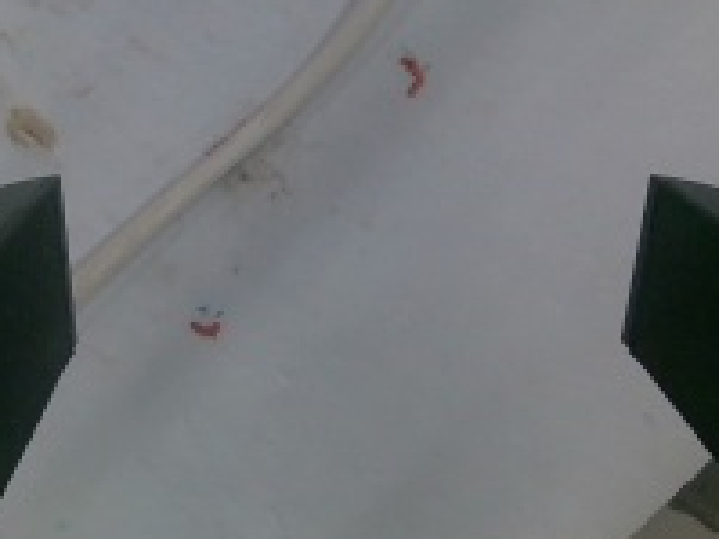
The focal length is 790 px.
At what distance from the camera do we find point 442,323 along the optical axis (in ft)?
0.786

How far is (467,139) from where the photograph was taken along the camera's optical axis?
0.226m

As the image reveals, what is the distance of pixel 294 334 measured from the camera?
239 millimetres

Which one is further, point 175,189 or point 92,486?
point 92,486

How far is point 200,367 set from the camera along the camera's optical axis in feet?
0.789

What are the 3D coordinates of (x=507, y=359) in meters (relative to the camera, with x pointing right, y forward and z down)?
(0.044, 0.243, 0.027)

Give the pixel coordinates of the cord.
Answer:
(312, 81)

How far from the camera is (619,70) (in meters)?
0.223

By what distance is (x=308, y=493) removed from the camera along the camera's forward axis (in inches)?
9.91

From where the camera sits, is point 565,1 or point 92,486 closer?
point 565,1

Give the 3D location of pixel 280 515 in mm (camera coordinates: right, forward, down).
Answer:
(-26, 253, 78)

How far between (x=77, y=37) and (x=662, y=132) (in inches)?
6.63

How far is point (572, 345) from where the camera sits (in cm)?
24.2

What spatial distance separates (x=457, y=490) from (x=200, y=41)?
15.7 centimetres

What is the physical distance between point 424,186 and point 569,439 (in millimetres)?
90

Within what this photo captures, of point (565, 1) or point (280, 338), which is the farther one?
point (280, 338)

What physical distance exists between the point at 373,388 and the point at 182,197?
0.082 meters

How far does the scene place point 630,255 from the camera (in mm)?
236
